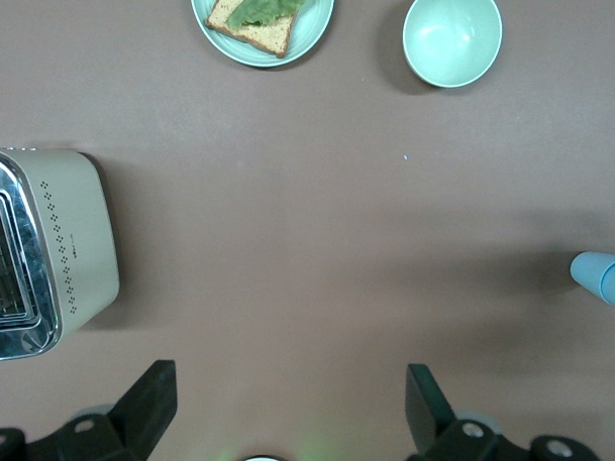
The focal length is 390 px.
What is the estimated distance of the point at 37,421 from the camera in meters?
0.69

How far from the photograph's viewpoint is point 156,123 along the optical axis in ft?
1.95

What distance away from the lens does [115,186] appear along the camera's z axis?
0.61 metres

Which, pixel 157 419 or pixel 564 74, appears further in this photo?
pixel 564 74

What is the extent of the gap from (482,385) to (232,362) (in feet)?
1.45

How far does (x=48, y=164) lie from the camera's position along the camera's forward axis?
1.635ft

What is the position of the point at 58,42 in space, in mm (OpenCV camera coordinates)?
(-359, -270, 572)

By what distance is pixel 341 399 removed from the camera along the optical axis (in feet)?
2.25

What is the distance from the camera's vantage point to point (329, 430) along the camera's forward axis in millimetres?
697

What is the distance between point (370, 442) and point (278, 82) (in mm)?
639

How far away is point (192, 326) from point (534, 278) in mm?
581

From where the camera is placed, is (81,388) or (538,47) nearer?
(538,47)

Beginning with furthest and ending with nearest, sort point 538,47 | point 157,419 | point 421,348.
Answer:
point 421,348, point 538,47, point 157,419

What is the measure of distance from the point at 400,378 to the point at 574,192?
1.388 ft

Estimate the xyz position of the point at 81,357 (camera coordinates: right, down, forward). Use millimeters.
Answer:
(-386, 217, 667)

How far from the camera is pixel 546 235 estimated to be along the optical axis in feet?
2.07

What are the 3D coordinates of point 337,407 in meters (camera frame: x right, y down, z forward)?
(0.054, 0.315, 0.688)

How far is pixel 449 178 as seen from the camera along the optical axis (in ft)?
2.01

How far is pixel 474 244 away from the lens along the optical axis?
63.3cm

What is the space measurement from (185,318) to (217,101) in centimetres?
35.3

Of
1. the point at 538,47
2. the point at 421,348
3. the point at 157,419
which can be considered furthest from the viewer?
the point at 421,348

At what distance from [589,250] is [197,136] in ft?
2.17

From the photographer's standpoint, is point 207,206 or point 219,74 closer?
point 219,74
